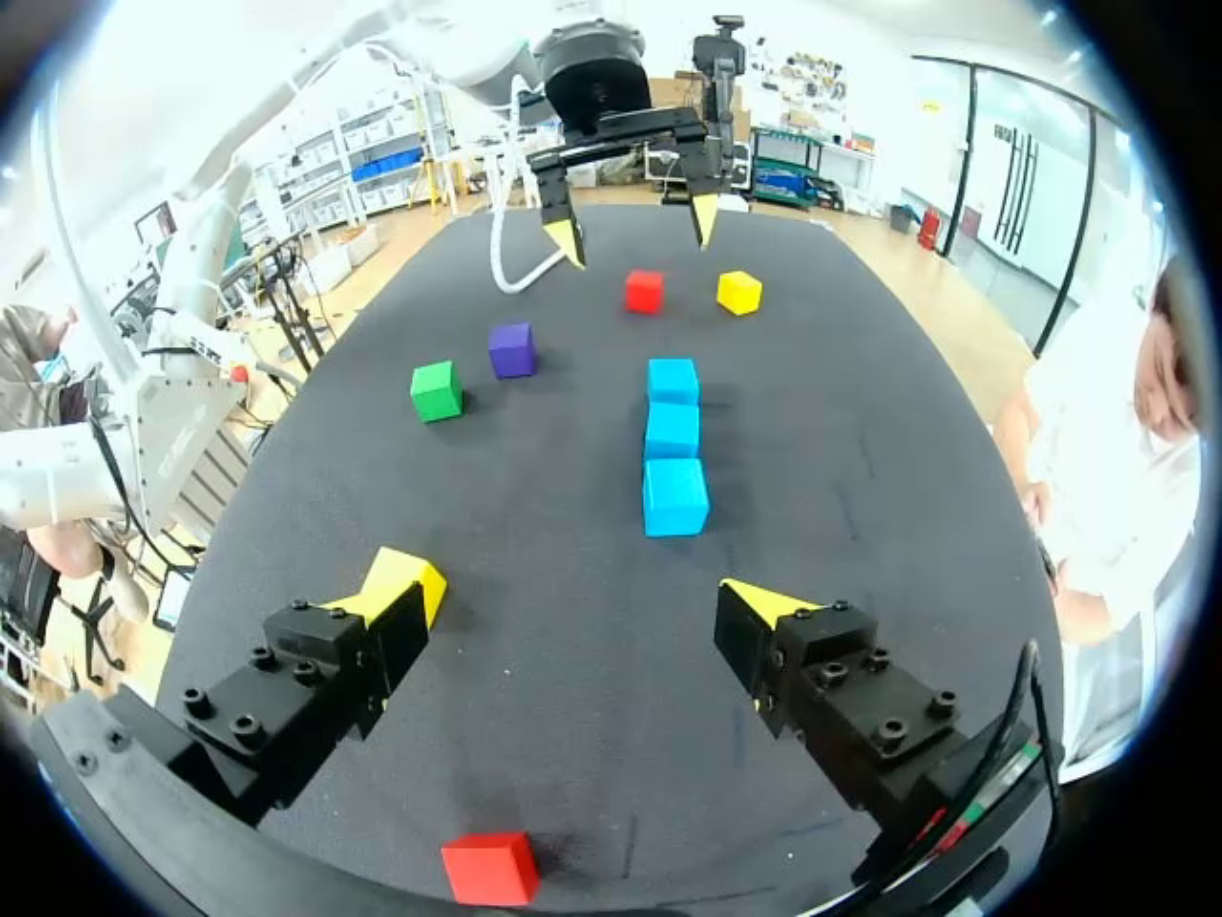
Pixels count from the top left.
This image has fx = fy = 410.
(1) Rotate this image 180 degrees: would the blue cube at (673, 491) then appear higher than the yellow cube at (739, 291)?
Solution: yes
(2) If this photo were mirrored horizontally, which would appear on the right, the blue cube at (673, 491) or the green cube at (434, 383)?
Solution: the green cube
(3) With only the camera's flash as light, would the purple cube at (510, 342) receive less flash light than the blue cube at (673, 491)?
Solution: yes
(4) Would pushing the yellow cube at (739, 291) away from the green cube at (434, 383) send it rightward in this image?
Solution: yes
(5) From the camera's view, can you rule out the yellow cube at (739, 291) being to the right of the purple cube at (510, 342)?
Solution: no
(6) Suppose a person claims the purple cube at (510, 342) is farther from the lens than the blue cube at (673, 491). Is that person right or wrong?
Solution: right
